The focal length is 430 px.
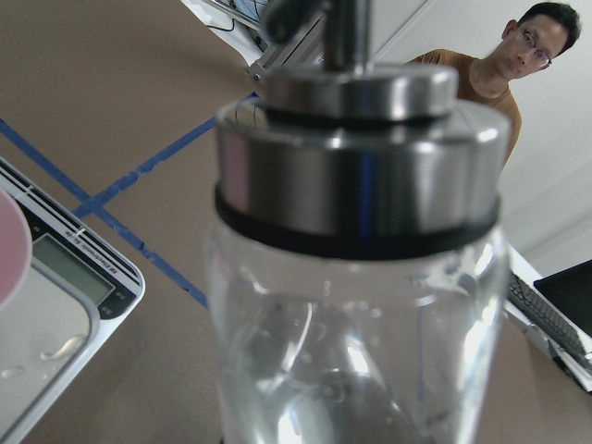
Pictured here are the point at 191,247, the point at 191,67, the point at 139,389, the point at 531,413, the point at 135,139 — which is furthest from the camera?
the point at 531,413

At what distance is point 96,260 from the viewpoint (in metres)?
0.281

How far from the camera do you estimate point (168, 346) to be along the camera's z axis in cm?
30.3

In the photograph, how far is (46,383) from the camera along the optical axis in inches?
8.28

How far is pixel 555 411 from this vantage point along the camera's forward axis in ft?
2.125

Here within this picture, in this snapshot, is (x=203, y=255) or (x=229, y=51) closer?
(x=203, y=255)

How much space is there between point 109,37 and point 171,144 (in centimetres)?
15.6

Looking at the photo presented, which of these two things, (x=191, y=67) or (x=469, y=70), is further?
(x=469, y=70)

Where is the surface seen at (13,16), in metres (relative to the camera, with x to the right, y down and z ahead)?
(-0.265, -0.191, 0.397)

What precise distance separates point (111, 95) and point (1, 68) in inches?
3.65

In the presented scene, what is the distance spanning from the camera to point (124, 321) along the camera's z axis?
0.292m

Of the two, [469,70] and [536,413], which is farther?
[469,70]

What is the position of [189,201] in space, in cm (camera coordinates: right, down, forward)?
(-10.2, -1.8, 40.3)

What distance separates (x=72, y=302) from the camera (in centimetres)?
24.1

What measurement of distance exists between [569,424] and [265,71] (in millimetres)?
703

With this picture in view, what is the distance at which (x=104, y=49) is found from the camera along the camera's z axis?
45.7 cm

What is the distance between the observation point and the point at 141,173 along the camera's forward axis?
0.384 metres

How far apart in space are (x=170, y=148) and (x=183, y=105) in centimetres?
8.4

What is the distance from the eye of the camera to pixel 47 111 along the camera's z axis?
358 millimetres

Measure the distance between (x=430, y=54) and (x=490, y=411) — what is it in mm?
1322

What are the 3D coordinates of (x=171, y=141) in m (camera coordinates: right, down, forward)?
(-0.128, -0.080, 0.437)

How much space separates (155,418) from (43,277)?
0.365ft

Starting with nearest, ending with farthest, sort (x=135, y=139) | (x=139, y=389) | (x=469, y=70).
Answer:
(x=139, y=389)
(x=135, y=139)
(x=469, y=70)
